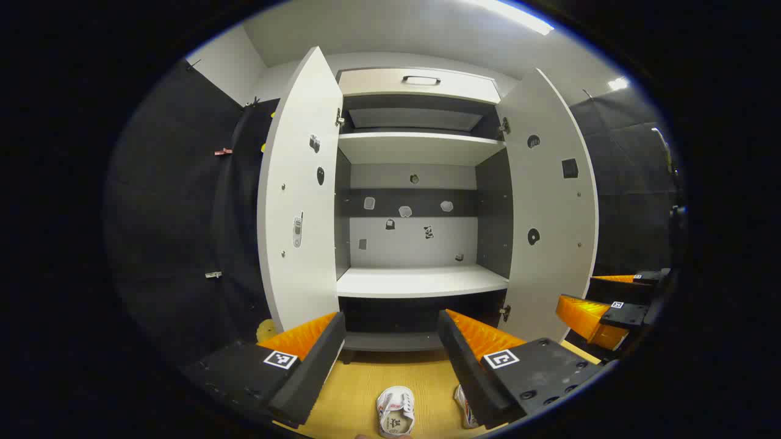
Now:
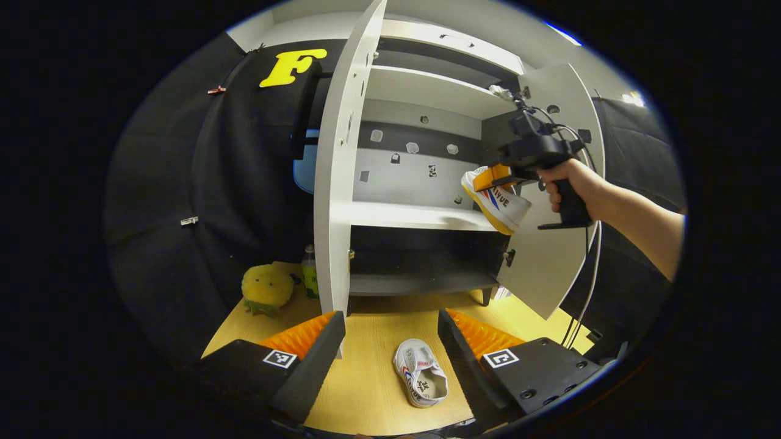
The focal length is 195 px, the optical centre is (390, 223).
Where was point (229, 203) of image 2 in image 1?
[248, 261]
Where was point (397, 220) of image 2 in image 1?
[378, 291]
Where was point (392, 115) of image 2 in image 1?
[382, 179]
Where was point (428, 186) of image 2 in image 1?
[426, 248]
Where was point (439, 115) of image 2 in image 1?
[428, 171]
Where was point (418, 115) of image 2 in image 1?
[408, 175]
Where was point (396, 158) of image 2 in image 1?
[391, 224]
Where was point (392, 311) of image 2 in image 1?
[389, 365]
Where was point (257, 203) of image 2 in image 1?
hidden
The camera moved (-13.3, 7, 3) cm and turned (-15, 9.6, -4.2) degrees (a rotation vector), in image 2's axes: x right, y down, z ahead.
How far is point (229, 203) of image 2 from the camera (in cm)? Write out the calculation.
In image 1: (248, 261)
Lens distortion: too large to triangulate
Depth by eye: about 63.5 cm
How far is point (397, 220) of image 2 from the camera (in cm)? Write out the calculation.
In image 1: (378, 291)
Lens distortion: too large to triangulate
Depth by eye: about 44.0 cm
